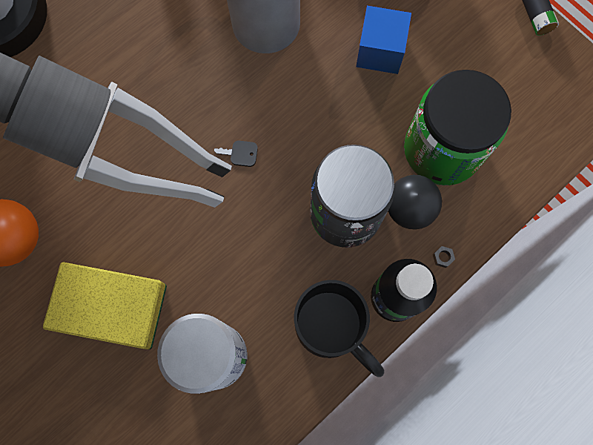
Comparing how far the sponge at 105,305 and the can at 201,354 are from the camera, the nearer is the can.
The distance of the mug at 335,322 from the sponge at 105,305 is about 23 centimeters.
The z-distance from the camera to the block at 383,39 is 67 centimeters.
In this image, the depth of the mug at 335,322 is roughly 64 centimeters.
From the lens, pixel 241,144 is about 69 centimeters away.
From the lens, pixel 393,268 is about 56 centimeters away.
